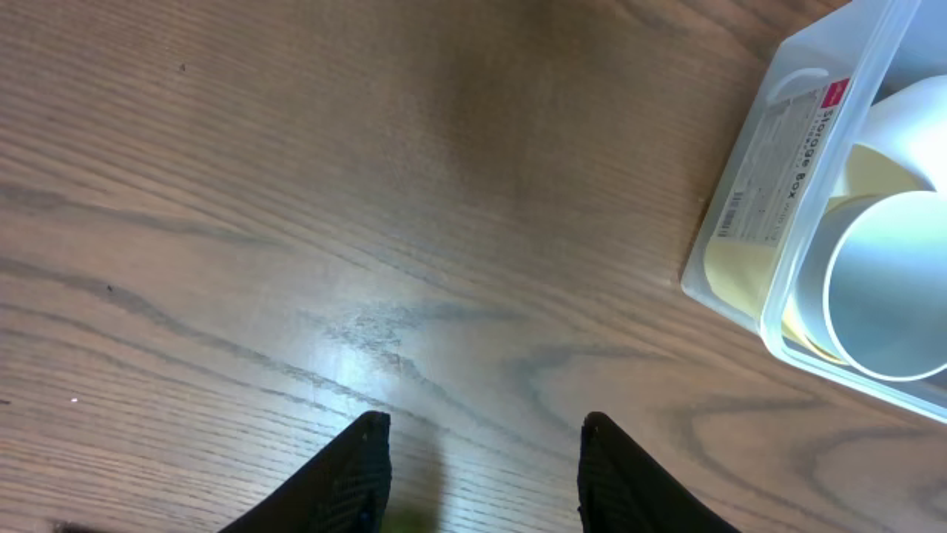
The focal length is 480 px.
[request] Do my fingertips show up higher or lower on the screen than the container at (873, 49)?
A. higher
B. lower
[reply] B. lower
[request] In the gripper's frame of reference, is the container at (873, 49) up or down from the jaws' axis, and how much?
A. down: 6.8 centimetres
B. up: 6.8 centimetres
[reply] B. up: 6.8 centimetres
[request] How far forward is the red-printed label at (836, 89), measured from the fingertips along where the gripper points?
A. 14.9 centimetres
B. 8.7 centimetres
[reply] A. 14.9 centimetres
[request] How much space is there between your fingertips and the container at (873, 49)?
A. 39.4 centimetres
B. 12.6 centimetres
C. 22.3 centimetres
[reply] C. 22.3 centimetres
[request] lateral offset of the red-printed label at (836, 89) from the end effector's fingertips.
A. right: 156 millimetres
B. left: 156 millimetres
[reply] A. right: 156 millimetres
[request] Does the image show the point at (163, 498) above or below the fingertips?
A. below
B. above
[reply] A. below
